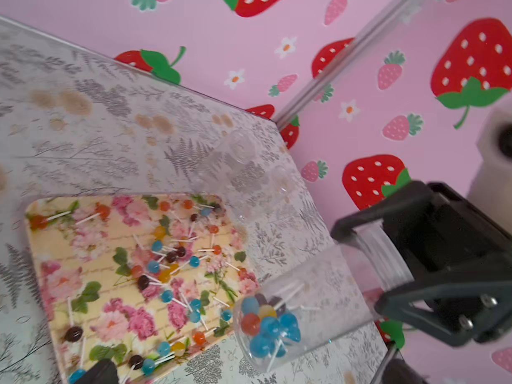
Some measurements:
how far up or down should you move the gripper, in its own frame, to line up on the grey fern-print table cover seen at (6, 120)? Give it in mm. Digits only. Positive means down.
-28
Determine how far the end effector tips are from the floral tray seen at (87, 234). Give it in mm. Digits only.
306
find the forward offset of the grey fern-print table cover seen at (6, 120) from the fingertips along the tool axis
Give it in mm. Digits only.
279
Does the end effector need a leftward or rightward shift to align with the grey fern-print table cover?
left
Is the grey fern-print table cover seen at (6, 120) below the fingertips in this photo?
no
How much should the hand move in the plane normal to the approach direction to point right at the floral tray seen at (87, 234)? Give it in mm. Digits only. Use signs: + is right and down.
(-196, 85)
